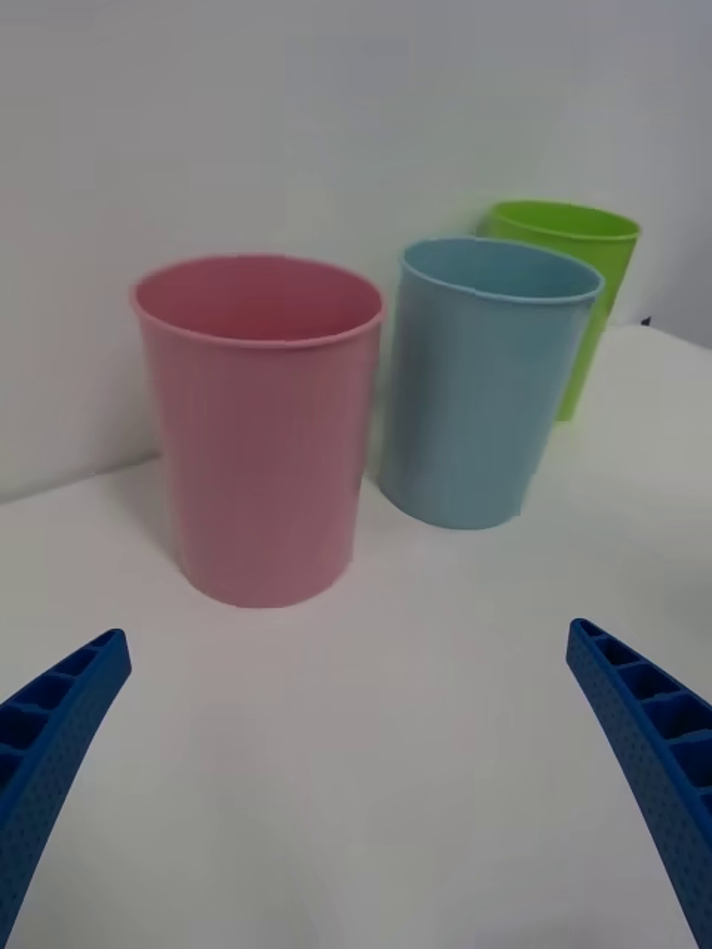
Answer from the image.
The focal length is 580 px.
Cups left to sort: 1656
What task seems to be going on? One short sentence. The open gripper seems to be approaching some cups, perhaps to pick one up or put something in one.
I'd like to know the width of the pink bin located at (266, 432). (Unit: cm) roughly 14.2 cm
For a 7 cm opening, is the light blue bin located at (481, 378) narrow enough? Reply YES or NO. NO
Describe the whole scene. Three tapered cups or bins, pink, light blue and green, stand in a row on a white surface beside a pale wall. Two blue gripper fingers are spread open at the lower left and right, with nothing between them.
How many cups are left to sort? 1656 cups
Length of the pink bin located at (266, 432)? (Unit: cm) It's 27.0 cm long.
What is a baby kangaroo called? A joey
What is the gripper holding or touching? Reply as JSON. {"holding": null, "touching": null}
